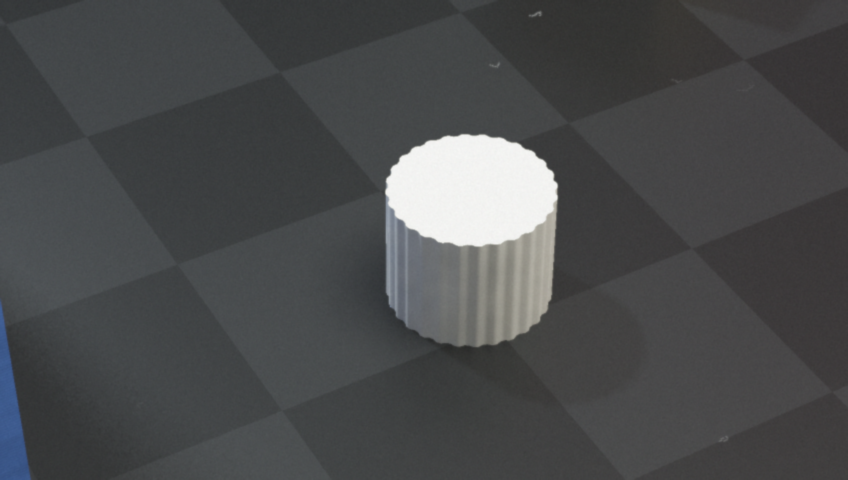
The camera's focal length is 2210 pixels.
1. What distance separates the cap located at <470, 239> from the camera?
42.3 cm
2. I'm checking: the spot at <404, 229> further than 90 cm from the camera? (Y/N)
N
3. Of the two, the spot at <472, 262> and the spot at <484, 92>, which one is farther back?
the spot at <484, 92>
